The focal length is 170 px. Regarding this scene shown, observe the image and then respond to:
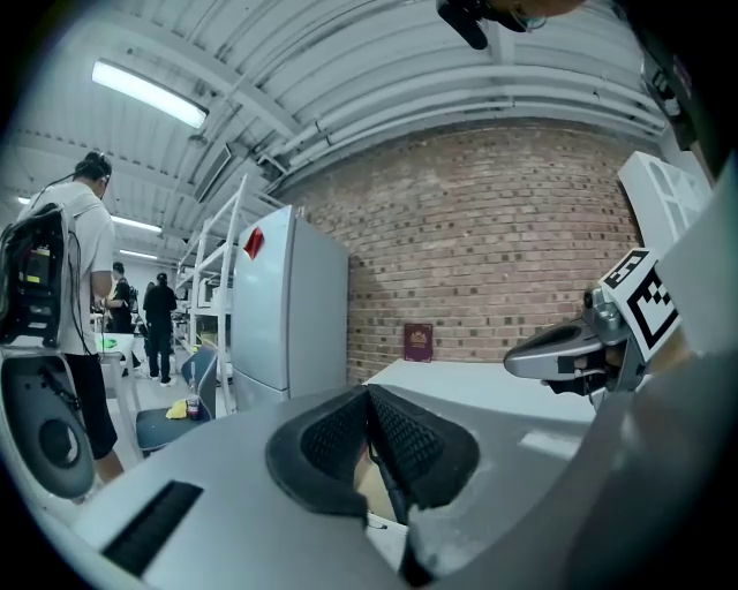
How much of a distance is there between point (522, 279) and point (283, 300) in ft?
4.060

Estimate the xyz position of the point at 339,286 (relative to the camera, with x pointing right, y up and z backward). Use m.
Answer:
(-0.173, 0.072, -1.120)

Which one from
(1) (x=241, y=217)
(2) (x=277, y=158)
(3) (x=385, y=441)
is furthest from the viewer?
(2) (x=277, y=158)

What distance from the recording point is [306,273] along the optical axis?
851 mm

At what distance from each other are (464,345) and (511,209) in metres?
0.878

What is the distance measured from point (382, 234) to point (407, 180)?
47.1 cm

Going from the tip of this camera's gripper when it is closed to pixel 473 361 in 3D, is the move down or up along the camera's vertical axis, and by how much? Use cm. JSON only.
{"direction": "down", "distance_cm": 30.8}

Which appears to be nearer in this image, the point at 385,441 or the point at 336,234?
the point at 385,441

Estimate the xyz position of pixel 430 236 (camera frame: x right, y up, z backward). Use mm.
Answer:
(408, 386, -1039)

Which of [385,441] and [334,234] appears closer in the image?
[385,441]

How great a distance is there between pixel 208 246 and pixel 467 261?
2.910 meters

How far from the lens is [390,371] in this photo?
82.0 cm

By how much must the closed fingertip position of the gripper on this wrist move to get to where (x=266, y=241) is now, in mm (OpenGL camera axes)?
(-510, 337, -684)

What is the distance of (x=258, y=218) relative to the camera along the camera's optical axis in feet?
4.491

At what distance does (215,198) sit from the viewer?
1878mm

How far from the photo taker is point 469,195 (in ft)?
3.073

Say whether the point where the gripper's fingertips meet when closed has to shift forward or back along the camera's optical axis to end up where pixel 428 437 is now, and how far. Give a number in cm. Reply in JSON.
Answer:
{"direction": "back", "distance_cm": 5.5}

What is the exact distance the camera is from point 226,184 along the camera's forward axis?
1.680 metres

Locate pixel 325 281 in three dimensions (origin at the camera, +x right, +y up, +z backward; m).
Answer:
(-0.235, 0.091, -0.992)

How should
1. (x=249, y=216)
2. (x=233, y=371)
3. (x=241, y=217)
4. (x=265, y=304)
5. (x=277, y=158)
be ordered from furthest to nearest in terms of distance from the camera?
1. (x=277, y=158)
2. (x=249, y=216)
3. (x=241, y=217)
4. (x=233, y=371)
5. (x=265, y=304)

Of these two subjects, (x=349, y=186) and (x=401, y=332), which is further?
(x=349, y=186)

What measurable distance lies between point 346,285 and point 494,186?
1.199 meters

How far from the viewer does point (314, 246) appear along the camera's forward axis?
904mm

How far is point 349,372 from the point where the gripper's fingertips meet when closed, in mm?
1219

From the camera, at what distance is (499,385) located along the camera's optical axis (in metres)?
0.548

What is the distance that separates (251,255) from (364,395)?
39.03 inches

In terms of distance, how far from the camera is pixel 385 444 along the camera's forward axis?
0.256ft
